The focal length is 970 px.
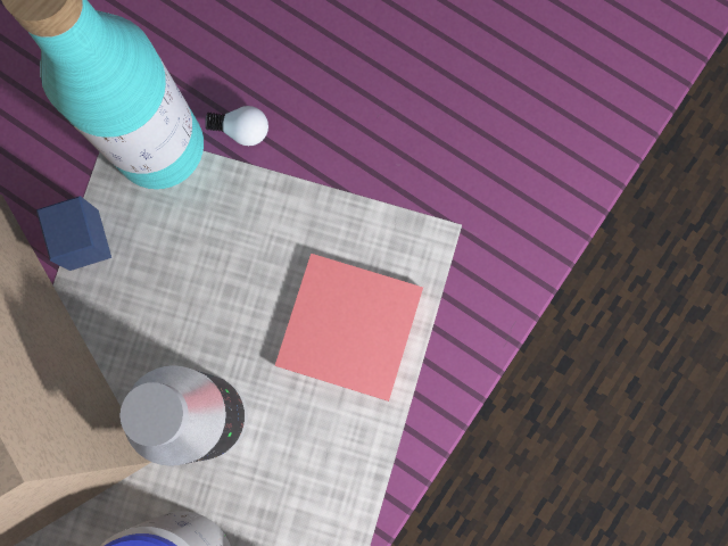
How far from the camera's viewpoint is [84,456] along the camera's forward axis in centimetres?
48.1

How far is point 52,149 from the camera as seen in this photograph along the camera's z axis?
63.7 cm

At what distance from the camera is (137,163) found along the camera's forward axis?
0.570m

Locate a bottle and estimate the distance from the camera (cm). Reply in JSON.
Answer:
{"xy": [183, 415], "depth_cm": 46.2}

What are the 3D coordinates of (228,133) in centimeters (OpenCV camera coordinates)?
(-8.7, -8.9, 62.1)

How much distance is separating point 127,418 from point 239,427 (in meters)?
0.124

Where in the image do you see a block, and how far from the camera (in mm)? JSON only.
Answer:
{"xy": [73, 233], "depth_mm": 586}

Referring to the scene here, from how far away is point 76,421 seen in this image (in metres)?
0.502

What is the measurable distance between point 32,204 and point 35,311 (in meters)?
0.111

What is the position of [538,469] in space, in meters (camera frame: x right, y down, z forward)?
(0.250, 0.281, 1.389)

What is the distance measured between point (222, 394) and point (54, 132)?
0.233 meters

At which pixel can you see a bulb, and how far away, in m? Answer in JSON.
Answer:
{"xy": [240, 124], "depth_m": 0.613}

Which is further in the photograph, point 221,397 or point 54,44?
point 221,397

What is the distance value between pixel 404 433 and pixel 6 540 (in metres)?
0.240

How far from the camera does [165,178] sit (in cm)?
61.0

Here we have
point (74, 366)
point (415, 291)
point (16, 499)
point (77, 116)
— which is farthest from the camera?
point (415, 291)

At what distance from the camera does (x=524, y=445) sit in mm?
1395

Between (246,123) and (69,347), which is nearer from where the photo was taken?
(69,347)

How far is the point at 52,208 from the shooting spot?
58.8 cm

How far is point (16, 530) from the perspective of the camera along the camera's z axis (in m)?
0.530
